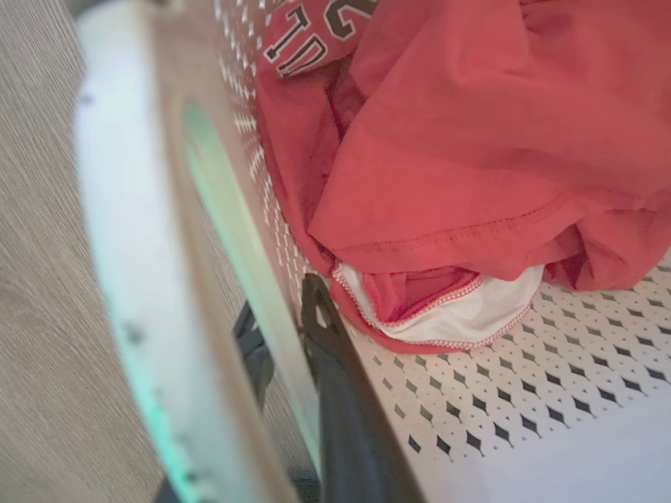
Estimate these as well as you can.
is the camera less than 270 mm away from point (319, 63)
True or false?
True.
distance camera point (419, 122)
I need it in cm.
11.2 cm.
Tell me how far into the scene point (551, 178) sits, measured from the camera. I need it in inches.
5.3 in.
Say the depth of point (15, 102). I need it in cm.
23.9 cm.
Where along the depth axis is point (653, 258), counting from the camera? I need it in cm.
17.0 cm.
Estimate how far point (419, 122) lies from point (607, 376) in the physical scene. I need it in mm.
144 mm.
